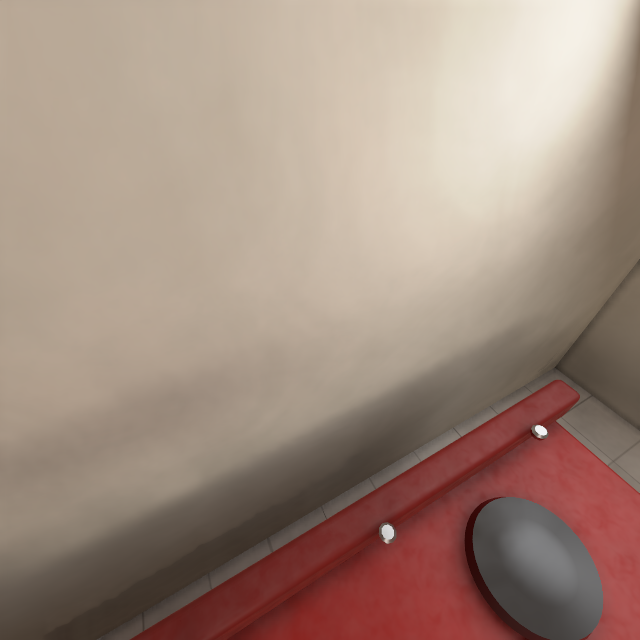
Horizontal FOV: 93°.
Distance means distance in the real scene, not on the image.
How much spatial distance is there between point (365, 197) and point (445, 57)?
0.223m

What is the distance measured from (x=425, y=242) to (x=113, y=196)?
1.928 feet

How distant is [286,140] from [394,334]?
1.959ft

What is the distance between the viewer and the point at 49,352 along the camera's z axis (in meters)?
0.459

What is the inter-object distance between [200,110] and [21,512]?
2.824 feet

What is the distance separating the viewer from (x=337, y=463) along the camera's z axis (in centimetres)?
131.8

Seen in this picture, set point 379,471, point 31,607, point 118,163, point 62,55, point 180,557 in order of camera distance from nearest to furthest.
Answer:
1. point 62,55
2. point 118,163
3. point 31,607
4. point 180,557
5. point 379,471

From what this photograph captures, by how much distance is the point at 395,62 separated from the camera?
428mm

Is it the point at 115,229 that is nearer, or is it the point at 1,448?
the point at 115,229

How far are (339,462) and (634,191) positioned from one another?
57.10 inches

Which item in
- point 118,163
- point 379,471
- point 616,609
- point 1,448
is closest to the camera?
point 118,163

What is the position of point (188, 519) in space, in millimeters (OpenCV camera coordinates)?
(-435, 661, 1006)

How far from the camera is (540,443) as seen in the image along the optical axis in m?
0.929

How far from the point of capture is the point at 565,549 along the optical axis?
0.697 metres

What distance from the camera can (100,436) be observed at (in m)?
0.608

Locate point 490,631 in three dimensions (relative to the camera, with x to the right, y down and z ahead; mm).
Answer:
(371, 678, 662)

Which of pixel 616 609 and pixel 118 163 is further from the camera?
pixel 616 609

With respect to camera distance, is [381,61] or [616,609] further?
[616,609]

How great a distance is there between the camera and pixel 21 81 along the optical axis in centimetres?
28.9

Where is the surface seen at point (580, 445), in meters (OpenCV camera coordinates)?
(0.785, 0.378, 0.916)

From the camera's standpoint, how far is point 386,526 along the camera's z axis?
2.217ft

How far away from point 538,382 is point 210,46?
7.895 feet

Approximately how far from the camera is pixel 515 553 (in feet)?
2.274
